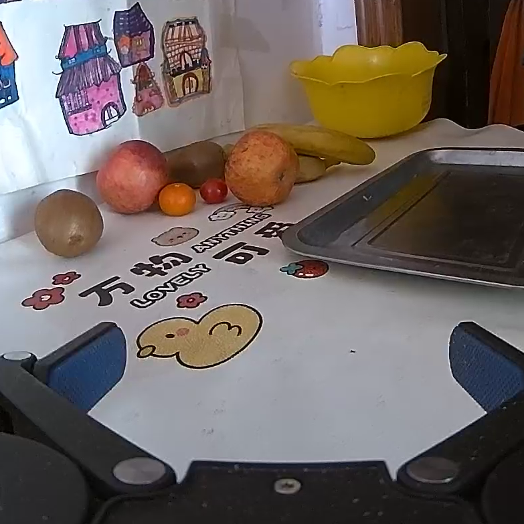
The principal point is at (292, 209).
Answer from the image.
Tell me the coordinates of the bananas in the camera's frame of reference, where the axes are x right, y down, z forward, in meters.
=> [0.035, -0.061, 0.498]
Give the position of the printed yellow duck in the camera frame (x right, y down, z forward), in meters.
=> [-0.046, 0.072, 0.261]
